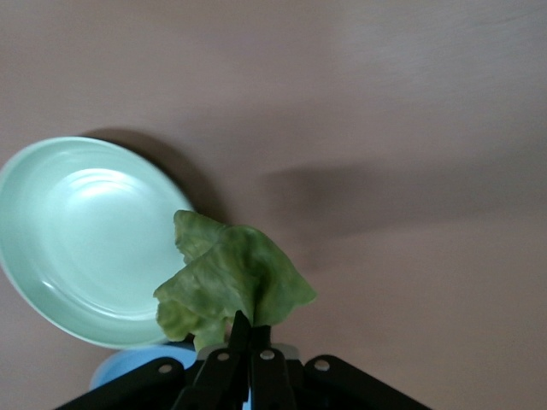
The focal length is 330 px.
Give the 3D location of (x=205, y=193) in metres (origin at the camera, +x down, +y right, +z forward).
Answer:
(-0.011, -0.058, 0.273)

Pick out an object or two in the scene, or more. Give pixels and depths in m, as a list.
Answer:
- wrinkly green lettuce [231,286]: 0.153 m
- green plate [77,239]: 0.300 m

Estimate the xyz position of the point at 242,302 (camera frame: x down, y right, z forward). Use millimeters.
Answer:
(44, -15, 150)

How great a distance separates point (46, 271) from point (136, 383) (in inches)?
10.83

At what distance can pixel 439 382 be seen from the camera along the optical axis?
0.29 metres

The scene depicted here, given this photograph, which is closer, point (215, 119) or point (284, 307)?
point (284, 307)

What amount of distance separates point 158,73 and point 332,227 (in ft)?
0.59

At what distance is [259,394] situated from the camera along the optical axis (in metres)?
0.09

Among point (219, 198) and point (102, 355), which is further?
point (102, 355)

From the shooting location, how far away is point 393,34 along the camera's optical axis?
0.22m

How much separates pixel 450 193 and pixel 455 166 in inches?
0.78

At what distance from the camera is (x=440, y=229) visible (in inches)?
9.90

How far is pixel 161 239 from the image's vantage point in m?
0.28

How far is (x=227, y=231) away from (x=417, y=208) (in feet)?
0.51

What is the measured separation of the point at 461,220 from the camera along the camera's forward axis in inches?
9.72

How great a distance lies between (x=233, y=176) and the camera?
0.867 feet

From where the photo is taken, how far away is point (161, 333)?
298 mm

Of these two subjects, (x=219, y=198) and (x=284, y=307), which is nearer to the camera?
(x=284, y=307)
